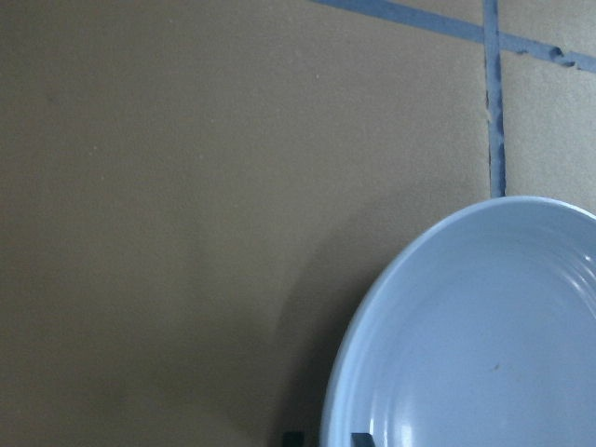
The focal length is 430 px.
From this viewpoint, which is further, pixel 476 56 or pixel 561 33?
pixel 561 33

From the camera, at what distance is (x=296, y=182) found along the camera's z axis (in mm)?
181

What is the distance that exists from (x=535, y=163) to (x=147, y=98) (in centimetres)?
19.2

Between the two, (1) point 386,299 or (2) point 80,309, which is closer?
(2) point 80,309

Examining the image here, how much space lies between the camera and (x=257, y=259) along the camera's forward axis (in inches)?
6.75

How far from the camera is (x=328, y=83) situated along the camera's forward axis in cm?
19.1

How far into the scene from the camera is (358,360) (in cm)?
16.4

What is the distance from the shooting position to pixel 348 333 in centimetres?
16.9

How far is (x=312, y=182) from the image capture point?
0.183 meters

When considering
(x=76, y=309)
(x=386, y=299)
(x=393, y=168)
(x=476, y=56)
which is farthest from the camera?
(x=476, y=56)

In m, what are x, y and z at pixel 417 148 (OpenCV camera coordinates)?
(0.056, -0.036, 0.203)

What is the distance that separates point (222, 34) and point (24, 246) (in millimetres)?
109

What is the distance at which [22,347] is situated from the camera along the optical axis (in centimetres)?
14.2

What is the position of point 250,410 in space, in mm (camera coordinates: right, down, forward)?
(-18, 70, 164)

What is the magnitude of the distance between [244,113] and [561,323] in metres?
0.182

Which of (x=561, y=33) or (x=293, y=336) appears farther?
(x=561, y=33)

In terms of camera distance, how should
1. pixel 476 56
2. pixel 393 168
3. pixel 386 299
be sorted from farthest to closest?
pixel 476 56 → pixel 393 168 → pixel 386 299

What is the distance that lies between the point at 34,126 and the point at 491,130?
0.662ft

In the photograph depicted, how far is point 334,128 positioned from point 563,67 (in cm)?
15.0

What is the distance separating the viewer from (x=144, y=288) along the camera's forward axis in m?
0.157

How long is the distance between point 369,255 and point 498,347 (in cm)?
7.6

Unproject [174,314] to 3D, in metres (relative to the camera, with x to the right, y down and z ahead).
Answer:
(-0.045, 0.032, 0.159)

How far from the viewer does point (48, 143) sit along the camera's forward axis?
0.498ft
